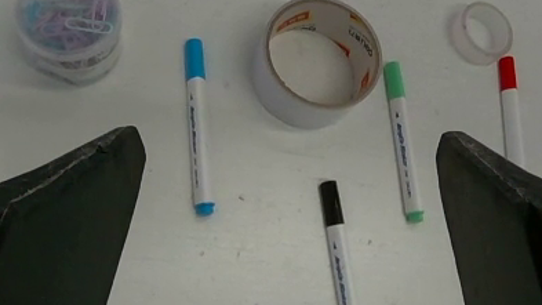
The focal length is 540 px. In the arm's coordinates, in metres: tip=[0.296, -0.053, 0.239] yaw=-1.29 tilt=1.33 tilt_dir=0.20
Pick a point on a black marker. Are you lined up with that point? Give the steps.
Black marker: at (342, 275)
Going straight down, the gripper lands at: (191, 248)
Offset right in the picture ≈ 0.099 m
Offset up in the picture ≈ -0.013 m
Picture right, in the arm's axes = (cos(yaw), sin(yaw)) = (cos(-1.29), sin(-1.29)) = (0.277, -0.961)
Picture up, in the arm's axes = (-sin(yaw), cos(yaw)) = (0.961, 0.277)
Move = offset right × picture right + offset up × picture up = 0.099 × (0.277, -0.961) + (-0.013) × (0.961, 0.277) = (0.015, -0.099) m
New position = tip + move = (0.296, -0.053) + (0.015, -0.099) = (0.311, -0.152) m
Distance to move = √(0.015² + (-0.099)²) = 0.100 m
Lined up (within 0.02 m)? 0.100 ≥ 0.02, so no
